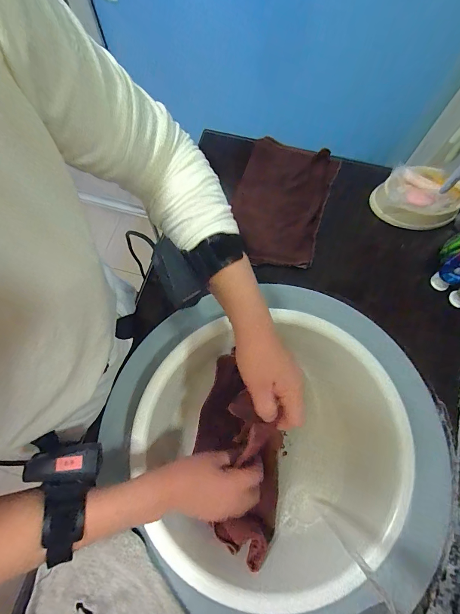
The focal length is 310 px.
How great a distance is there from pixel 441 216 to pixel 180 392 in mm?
531

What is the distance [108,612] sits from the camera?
0.354 meters

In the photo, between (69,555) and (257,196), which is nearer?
(69,555)

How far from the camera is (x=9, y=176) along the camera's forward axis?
18.8 cm

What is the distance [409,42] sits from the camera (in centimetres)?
70.8

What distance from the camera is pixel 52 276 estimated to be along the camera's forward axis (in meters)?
0.243

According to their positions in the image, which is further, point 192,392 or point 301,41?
point 301,41

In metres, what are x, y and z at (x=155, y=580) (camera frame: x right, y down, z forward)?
(-0.093, 0.340, 0.372)

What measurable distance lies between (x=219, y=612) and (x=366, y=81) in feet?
3.885

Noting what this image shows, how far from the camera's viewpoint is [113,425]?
0.434 m

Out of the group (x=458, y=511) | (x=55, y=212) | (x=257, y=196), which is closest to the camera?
(x=55, y=212)

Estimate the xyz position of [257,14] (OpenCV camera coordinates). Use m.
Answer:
(0.073, -0.795, 0.871)

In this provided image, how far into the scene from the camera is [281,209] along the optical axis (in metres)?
0.582

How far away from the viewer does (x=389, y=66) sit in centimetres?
79.6

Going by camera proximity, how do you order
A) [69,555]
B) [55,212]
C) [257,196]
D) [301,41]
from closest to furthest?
1. [55,212]
2. [69,555]
3. [257,196]
4. [301,41]

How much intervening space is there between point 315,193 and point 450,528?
554 mm

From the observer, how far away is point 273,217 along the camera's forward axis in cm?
57.8

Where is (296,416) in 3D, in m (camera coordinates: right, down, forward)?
(0.066, 0.110, 0.310)

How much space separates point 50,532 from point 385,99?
1.166 meters

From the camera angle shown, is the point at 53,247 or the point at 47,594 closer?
the point at 53,247

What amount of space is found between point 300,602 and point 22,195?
0.521 m

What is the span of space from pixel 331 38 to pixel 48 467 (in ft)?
3.475

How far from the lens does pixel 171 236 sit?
0.325 metres
